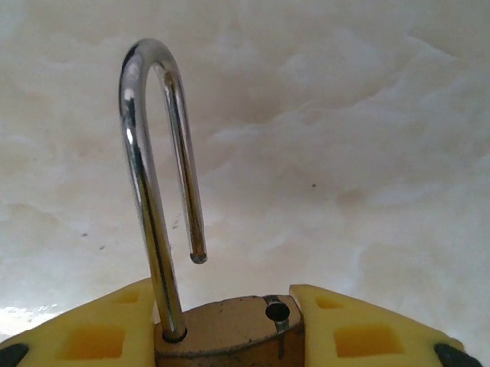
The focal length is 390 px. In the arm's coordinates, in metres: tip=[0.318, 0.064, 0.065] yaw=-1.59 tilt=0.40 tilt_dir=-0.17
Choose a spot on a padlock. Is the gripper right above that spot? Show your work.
Padlock: pixel (227, 345)
Going straight down, the gripper lands at: (219, 303)
Offset right in the image ≈ 0.000 m
Offset up in the image ≈ -0.001 m
Image right, in the arm's axes = (cos(yaw), sin(yaw)) = (cos(-1.59), sin(-1.59)) = (-0.019, -1.000)
Image up, in the arm's axes = (-sin(yaw), cos(yaw)) = (1.000, -0.019)
Move = offset right × image right + offset up × image up = 0.000 × (-0.019, -1.000) + (-0.001) × (1.000, -0.019) = (-0.001, 0.000) m
Target = tip + move = (0.318, 0.064) + (-0.001, 0.000) = (0.317, 0.064) m
Distance to move = √((-0.001)² + 0.000²) = 0.001 m
Lined up (within 0.02 m)? 0.001 < 0.02, so yes
